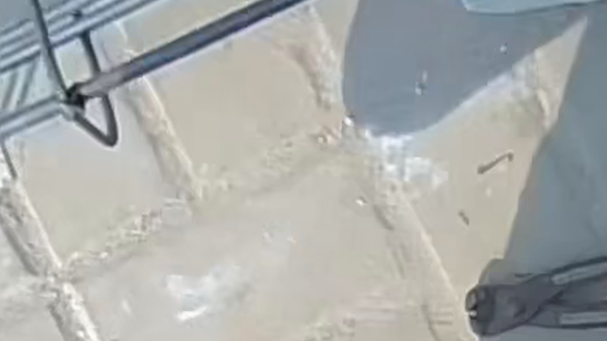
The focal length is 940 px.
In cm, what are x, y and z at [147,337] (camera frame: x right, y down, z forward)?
(-9.5, 10.3, 59.0)

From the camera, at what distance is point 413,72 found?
1.813 feet

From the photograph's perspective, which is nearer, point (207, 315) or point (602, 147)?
point (602, 147)

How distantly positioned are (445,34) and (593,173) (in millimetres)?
118

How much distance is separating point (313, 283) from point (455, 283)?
0.085 meters

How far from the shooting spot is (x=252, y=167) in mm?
577

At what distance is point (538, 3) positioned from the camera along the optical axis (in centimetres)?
50.8

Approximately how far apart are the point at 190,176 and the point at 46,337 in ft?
0.452

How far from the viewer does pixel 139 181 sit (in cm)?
59.8

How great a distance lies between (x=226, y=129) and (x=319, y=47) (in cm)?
7.4

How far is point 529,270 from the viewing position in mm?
522

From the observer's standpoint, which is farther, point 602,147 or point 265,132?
point 265,132

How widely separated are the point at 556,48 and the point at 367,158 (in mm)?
127

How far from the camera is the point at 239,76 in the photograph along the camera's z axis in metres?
0.577

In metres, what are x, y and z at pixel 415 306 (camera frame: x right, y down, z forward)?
(0.065, 0.080, 0.544)

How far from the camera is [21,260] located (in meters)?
0.616

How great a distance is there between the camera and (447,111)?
0.546 meters

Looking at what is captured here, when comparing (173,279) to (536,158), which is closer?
(536,158)

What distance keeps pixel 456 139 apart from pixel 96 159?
224mm

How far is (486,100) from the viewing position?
1.771 ft

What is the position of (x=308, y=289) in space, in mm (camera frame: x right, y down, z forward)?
(3, 71, 564)
